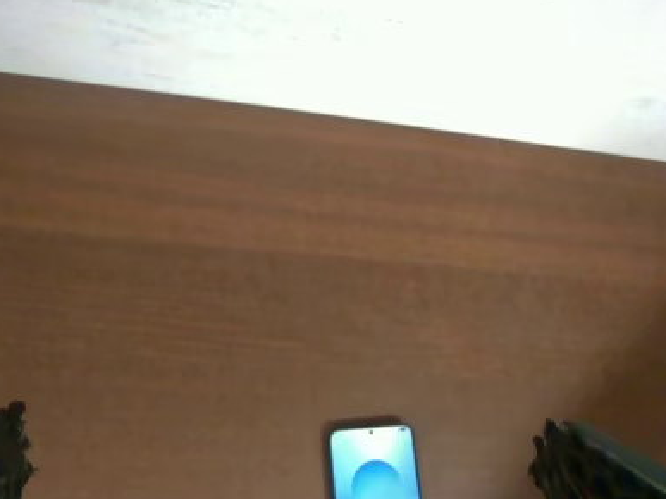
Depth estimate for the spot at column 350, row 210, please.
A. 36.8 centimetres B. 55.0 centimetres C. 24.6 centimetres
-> B.
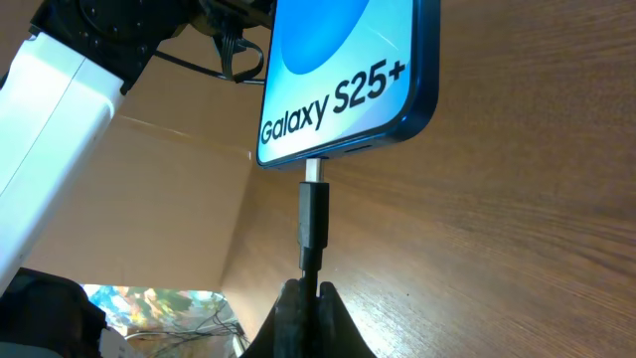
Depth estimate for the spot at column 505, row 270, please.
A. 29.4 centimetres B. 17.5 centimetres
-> A.
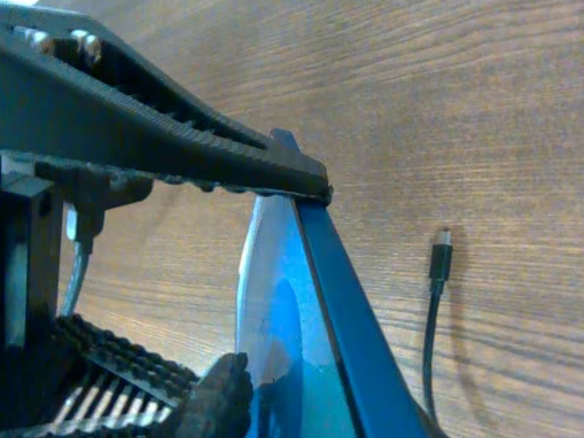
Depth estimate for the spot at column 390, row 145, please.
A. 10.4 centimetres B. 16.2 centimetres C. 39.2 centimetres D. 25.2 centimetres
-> D.
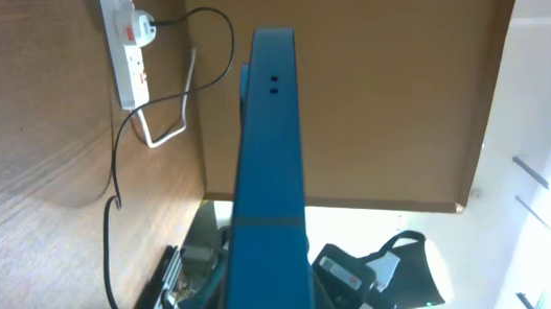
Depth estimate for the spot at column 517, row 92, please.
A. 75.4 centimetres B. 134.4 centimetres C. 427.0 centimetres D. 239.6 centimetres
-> D.
